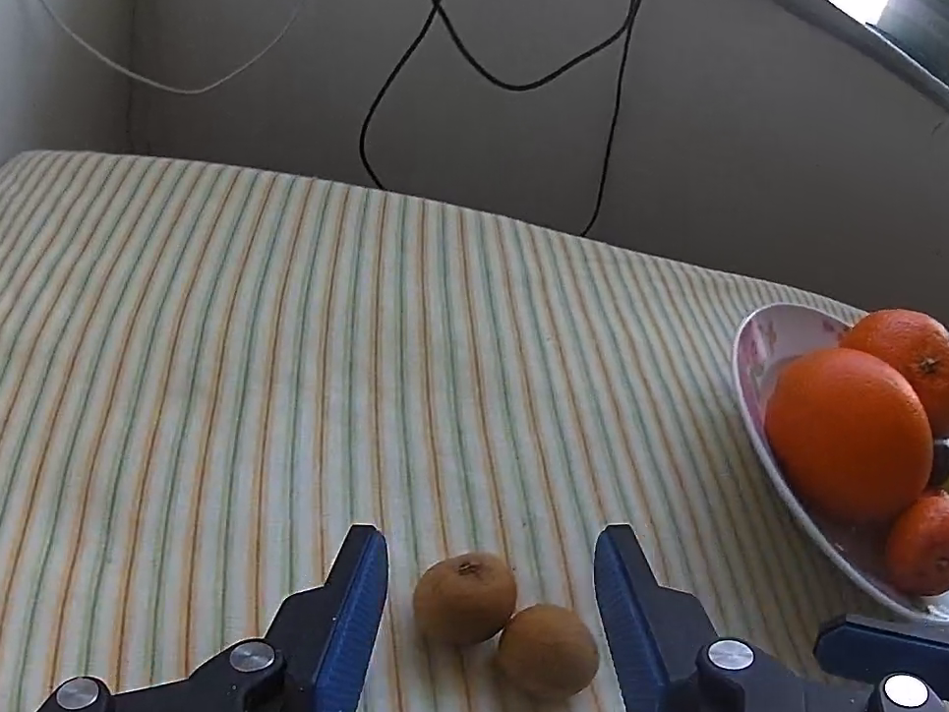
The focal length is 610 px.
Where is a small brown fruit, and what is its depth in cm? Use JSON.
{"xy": [462, 600], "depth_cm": 14.6}
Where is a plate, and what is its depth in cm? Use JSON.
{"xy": [774, 333], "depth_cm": 26.6}
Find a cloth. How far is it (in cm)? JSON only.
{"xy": [123, 413], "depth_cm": 16.5}
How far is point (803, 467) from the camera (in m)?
0.204
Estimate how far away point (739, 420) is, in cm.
25.4
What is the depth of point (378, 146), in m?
0.467
